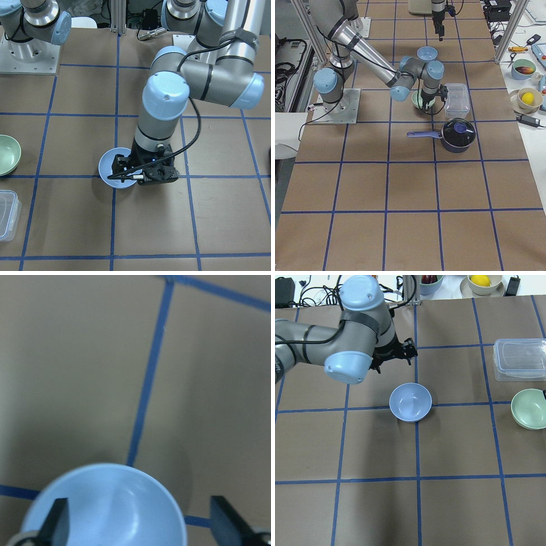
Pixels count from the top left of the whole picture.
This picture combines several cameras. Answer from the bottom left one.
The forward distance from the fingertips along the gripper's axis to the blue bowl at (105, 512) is 4 inches.
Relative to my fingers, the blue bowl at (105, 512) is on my left.
